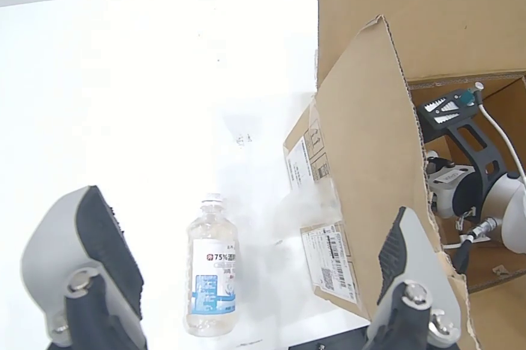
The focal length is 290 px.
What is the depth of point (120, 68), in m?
0.44
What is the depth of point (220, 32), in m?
0.47
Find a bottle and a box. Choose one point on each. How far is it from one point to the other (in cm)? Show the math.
Bottle: at (213, 266), depth ≈ 35.4 cm
Box: at (421, 14), depth ≈ 28.0 cm
Offset across the image ≈ 35.0 cm
Depth offset = 35.4 - 28.0 = 7.4 cm
Total distance = √(offset across the image² + depth offset²) = √(35.0² + 7.4²) = 35.8 cm
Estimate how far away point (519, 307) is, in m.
0.28
